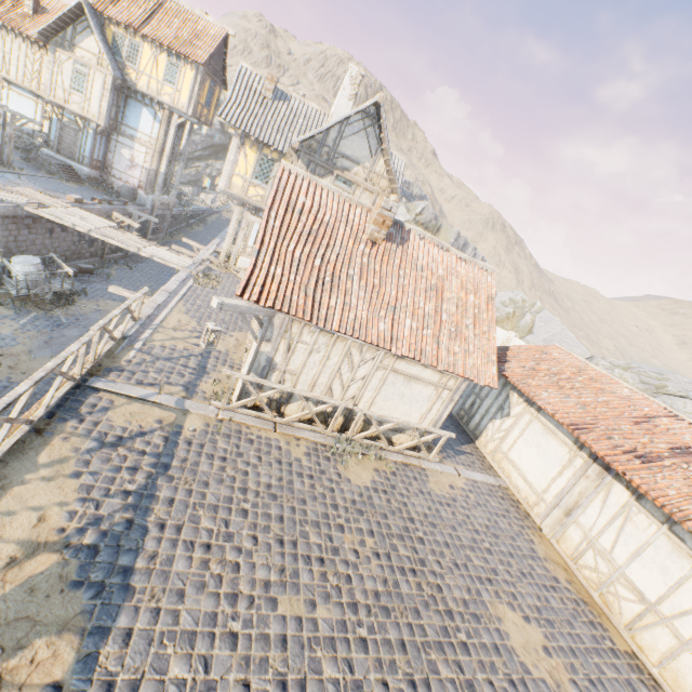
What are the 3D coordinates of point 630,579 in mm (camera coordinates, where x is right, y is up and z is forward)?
(6536, -5345, 7938)

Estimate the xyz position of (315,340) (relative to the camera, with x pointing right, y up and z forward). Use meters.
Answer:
(-0.77, 0.15, 8.62)

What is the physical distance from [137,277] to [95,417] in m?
18.2

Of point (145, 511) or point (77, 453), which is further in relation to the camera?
point (77, 453)

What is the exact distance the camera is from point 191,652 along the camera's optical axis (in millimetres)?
4332

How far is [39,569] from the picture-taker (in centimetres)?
441

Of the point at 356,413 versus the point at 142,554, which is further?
the point at 356,413

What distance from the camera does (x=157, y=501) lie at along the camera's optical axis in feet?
19.3

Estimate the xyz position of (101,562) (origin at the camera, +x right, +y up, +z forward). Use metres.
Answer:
(-3.37, -2.98, 4.76)

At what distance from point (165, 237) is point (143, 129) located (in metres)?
8.09

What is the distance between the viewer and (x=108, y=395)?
754 cm

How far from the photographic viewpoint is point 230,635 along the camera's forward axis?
4660 mm

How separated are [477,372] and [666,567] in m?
5.70

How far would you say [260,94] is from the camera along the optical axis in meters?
17.9

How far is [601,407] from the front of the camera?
10547 millimetres

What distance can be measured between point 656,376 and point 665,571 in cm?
1899

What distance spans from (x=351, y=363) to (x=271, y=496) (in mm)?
3721

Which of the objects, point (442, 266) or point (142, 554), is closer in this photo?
point (142, 554)

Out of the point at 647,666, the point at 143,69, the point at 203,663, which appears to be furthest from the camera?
the point at 143,69

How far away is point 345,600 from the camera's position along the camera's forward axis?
5.76 m

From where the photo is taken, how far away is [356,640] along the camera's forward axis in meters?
5.28

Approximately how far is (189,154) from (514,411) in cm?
5985

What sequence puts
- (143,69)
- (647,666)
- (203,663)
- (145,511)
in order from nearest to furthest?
(203,663)
(145,511)
(647,666)
(143,69)
